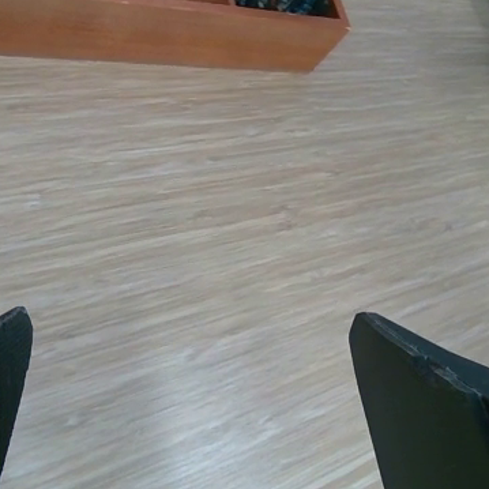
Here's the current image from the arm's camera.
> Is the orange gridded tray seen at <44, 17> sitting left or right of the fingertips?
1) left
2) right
1
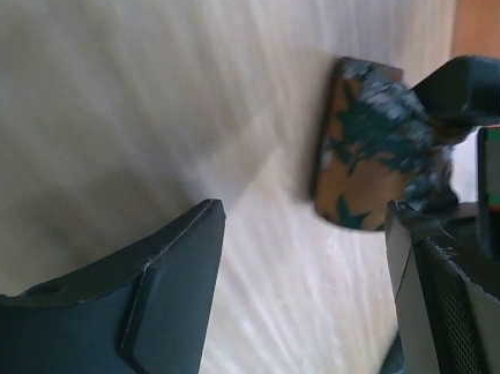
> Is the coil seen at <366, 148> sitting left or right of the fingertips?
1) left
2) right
2
